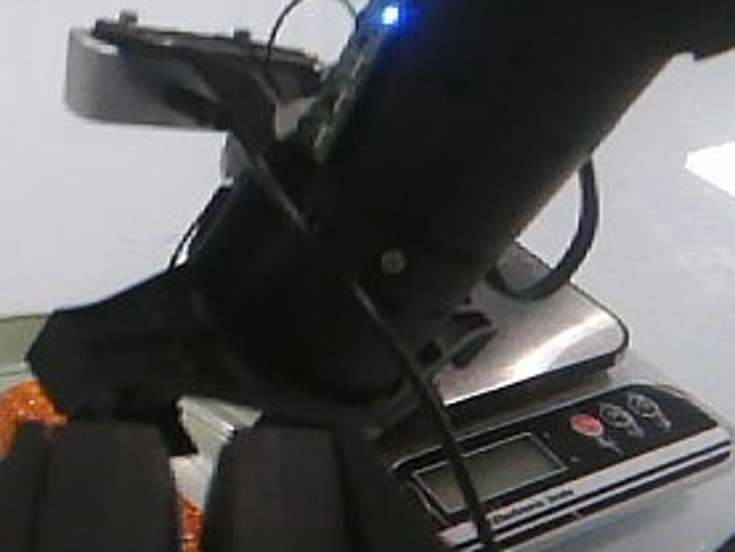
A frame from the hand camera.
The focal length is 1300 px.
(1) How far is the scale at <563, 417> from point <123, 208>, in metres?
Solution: Roughly 0.254 metres in a straight line.
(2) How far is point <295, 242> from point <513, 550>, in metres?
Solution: Roughly 0.178 metres in a straight line.
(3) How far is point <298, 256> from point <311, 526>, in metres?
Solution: Roughly 0.222 metres in a straight line.
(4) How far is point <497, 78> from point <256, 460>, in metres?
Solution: Roughly 0.197 metres in a straight line.
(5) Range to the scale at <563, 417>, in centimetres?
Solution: Looks like 51.1 centimetres.
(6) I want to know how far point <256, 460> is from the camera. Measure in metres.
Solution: 0.110 metres from the camera.
